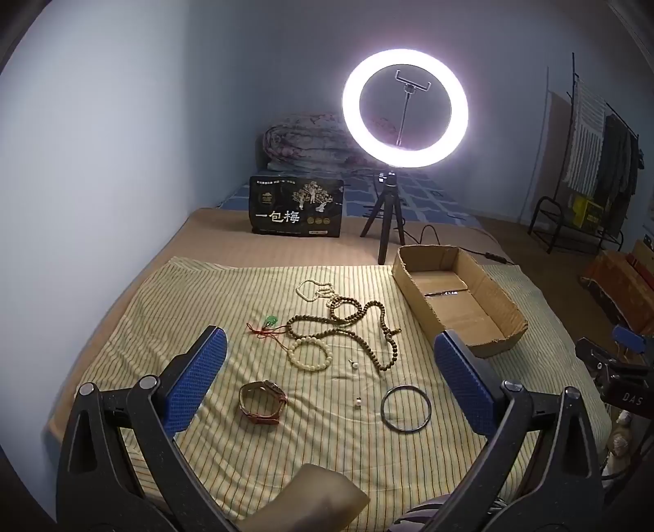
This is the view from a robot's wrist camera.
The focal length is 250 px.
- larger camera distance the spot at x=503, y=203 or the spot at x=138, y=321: the spot at x=503, y=203
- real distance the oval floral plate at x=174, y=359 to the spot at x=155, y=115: oval floral plate not visible
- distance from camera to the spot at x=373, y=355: 0.34 m
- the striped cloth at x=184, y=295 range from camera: 0.41 m
